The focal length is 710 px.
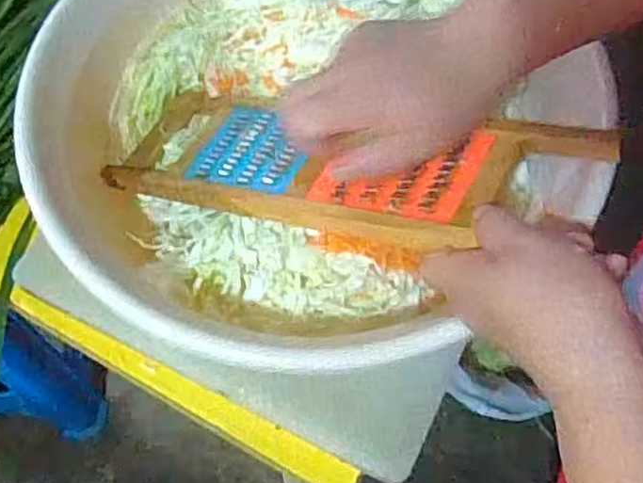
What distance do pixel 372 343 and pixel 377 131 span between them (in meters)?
0.12

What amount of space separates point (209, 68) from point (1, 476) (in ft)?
3.05

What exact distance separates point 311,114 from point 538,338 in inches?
6.66

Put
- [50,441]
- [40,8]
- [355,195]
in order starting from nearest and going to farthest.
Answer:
1. [355,195]
2. [40,8]
3. [50,441]

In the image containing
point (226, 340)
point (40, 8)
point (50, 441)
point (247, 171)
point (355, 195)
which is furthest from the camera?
point (50, 441)

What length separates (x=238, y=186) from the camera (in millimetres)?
467

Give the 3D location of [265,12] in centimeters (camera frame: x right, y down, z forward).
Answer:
(-4.3, -17.8, 54.7)

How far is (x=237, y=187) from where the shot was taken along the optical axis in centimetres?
46.6

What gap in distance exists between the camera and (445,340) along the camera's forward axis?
385mm

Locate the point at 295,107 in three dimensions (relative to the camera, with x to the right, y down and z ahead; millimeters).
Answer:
(-15, -76, 402)

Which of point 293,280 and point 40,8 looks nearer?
point 293,280

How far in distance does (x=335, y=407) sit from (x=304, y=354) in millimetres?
149

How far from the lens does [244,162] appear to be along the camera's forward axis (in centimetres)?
48.4

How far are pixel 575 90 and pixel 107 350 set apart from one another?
1.339ft

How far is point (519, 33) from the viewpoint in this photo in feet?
1.29

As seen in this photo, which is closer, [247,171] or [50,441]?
[247,171]

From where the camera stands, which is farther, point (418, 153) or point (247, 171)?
point (247, 171)

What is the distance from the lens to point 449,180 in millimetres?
419

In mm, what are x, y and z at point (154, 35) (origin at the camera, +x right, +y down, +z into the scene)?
(-137, -169, 569)

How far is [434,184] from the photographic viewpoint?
1.377 feet

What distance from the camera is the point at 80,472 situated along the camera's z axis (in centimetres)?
118.7

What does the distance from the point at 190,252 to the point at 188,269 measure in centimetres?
1.2

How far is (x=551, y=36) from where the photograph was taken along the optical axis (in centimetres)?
39.4
